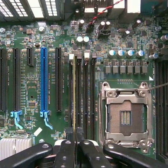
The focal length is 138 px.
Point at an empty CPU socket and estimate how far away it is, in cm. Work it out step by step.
Position in the image: (126, 117)
Opposite edges: (102, 118), (151, 116)
Apparent span = sqrt((151 - 102)^2 + (118 - 116)^2) = 49 px
True span ≈ 7.1 cm
Distance from the camera = focal length * true span / apparent span = 138 * 7.1 / 49 = 20.0 cm
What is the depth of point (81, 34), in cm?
20.3
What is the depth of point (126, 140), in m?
0.194
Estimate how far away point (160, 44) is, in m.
0.200
